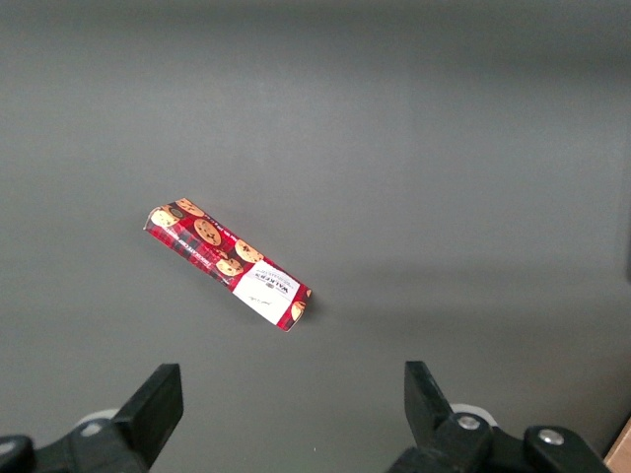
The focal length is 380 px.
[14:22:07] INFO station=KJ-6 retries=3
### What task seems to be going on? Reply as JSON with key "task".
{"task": "picking up a cookie box from a grey surface"}

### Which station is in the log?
KJ-6

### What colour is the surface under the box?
Grey

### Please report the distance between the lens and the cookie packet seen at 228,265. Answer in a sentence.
The cookie packet seen at 228,265 appears at a camera distance of 49.3 centimeters.

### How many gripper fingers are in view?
There are two gripper fingers in view.

